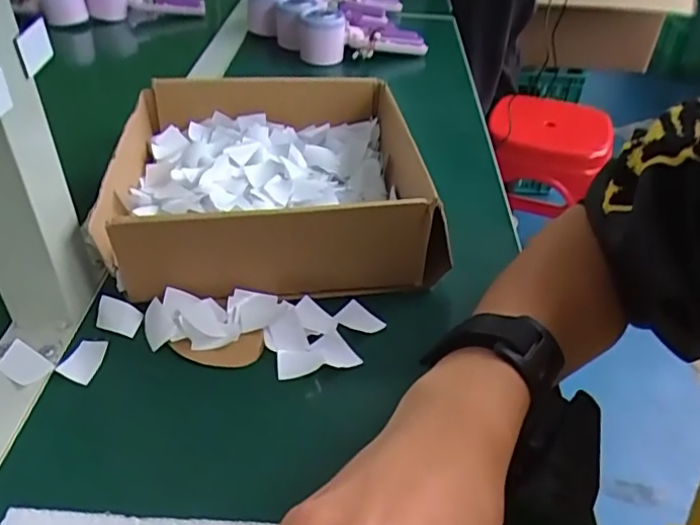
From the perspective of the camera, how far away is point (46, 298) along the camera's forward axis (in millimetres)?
362

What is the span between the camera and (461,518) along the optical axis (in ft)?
0.67

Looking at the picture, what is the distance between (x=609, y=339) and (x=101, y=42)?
80.4cm

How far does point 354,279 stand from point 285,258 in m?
0.05

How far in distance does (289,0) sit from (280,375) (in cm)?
55.5

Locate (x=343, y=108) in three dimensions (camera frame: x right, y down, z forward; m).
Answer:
(-0.006, -0.133, 0.514)

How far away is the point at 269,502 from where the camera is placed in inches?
13.37

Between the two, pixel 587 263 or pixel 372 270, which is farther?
pixel 372 270

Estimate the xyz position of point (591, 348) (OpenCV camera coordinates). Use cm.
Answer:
(14.1, 5.0, 34.6)

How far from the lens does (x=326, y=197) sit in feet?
1.42

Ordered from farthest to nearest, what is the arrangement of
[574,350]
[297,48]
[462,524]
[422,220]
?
1. [297,48]
2. [422,220]
3. [574,350]
4. [462,524]

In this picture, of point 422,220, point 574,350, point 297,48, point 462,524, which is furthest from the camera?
point 297,48

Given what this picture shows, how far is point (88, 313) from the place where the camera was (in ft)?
1.25

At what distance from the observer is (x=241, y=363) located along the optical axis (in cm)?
35.7

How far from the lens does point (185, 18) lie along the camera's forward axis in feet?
2.81

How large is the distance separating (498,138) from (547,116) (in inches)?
5.67

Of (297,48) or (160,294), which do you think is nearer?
(160,294)

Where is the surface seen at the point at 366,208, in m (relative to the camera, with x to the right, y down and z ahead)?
(0.010, -0.033, 0.363)

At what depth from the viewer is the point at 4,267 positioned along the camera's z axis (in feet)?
1.14

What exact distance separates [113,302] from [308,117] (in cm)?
24.0

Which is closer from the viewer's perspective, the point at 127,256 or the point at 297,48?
the point at 127,256

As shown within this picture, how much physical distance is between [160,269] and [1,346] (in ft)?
0.34

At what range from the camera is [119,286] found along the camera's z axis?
1.267 feet
